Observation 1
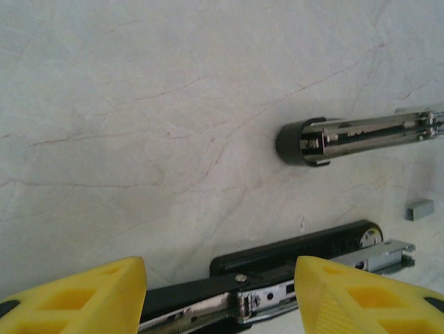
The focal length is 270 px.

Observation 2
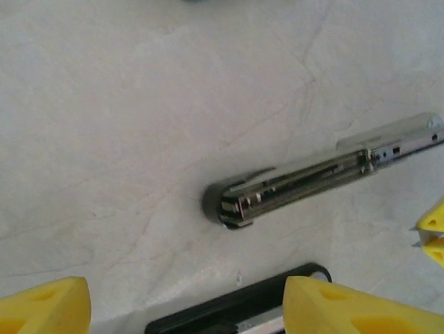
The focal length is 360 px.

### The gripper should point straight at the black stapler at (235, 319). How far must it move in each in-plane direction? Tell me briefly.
0.032 m right and 0.115 m down.

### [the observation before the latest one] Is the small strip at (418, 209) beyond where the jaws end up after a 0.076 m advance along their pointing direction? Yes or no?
yes

